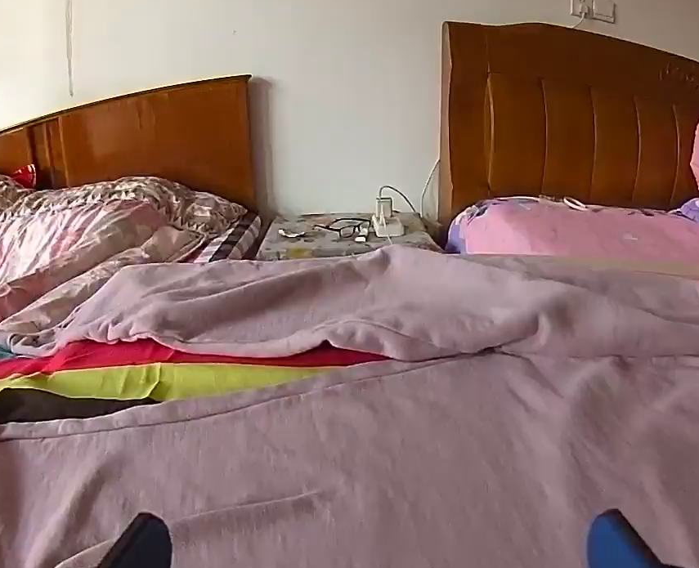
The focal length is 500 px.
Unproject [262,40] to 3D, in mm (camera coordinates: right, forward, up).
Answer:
(-288, 1499, 806)

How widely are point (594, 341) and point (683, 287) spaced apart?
259 millimetres

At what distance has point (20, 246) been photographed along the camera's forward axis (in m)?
1.236

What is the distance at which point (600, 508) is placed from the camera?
22.3 centimetres

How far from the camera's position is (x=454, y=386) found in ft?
1.106

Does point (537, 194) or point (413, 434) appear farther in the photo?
point (537, 194)

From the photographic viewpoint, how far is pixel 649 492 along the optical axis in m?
0.227

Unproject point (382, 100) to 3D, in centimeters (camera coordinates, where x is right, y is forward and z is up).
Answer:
(9.8, 157.9, 60.8)

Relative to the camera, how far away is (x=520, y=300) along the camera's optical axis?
0.381m

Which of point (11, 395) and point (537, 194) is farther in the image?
point (537, 194)

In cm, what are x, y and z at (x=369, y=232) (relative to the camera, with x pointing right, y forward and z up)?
(5.5, 145.4, 14.9)

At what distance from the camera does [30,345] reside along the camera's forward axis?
45.8 centimetres

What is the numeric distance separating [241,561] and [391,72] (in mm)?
1585

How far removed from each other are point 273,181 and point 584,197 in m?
1.020

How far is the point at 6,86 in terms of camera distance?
1470mm

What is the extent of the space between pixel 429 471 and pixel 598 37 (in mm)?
1698

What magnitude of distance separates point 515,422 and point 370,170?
4.743 ft

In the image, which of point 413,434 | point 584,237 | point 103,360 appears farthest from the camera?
point 584,237

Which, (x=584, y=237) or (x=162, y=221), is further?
(x=162, y=221)

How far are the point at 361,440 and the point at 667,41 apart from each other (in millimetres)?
1954

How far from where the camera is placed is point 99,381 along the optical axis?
361 mm

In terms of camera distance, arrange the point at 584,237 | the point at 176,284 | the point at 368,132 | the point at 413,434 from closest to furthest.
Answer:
1. the point at 413,434
2. the point at 176,284
3. the point at 584,237
4. the point at 368,132

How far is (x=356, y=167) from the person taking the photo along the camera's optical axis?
5.448ft
